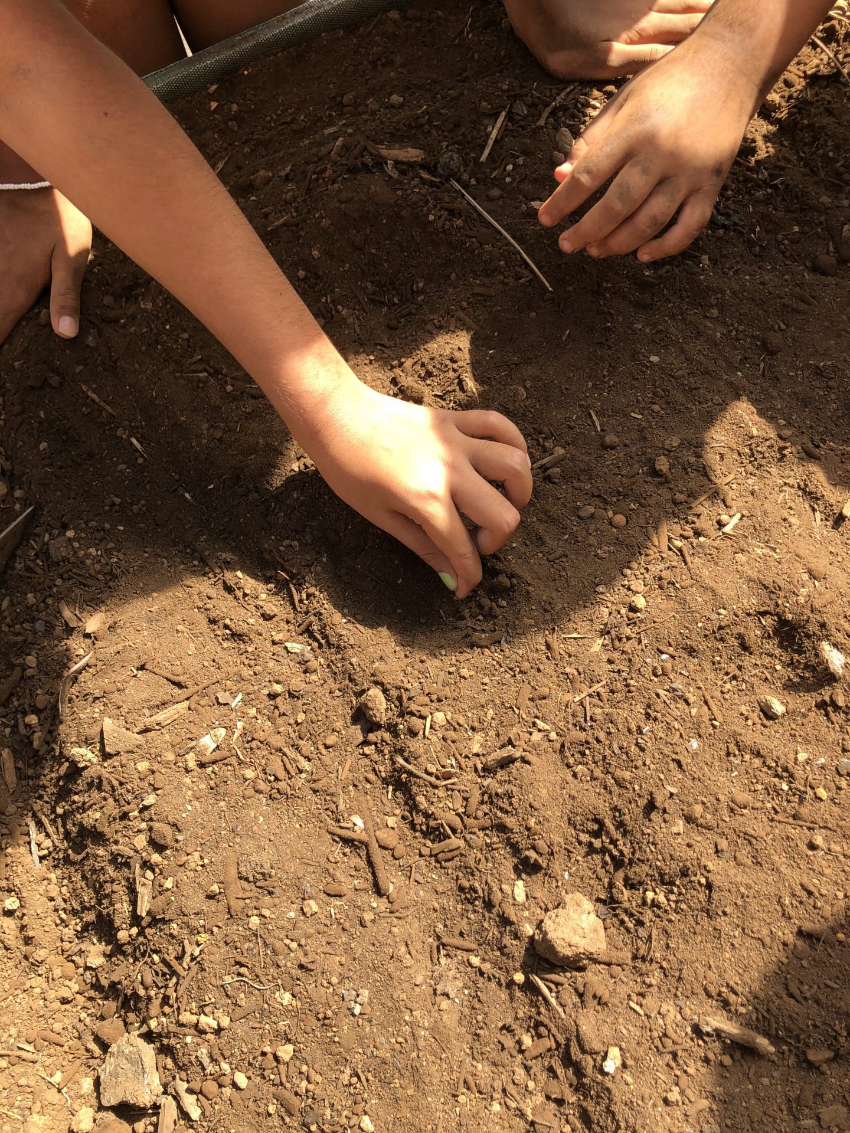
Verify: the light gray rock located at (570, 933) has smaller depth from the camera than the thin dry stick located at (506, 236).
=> yep
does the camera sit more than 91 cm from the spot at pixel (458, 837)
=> nope
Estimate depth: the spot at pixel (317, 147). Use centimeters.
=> I'd estimate 66.3 cm.
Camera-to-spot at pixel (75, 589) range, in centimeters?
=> It's 57.1 cm away.
